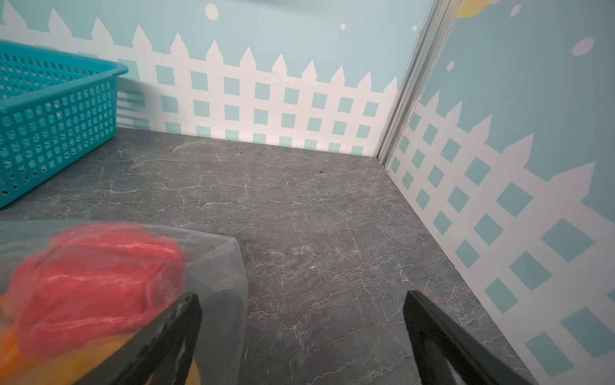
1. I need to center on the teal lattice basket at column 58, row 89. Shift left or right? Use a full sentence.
To line up with the teal lattice basket at column 58, row 89, the gripper must shift left.
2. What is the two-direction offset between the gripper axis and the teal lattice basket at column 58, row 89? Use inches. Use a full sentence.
The in-plane displacement from the gripper axis to the teal lattice basket at column 58, row 89 amounts to 10.4 in to the left and 2.7 in up.
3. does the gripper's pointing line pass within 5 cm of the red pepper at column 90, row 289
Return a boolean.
False
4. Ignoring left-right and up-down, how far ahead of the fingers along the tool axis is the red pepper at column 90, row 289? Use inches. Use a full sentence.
Ignoring sideways offset, the red pepper at column 90, row 289 is ahead of the fingertips along the gripper's pointing direction by 0.5 in.
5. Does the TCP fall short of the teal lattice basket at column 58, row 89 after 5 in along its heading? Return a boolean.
True
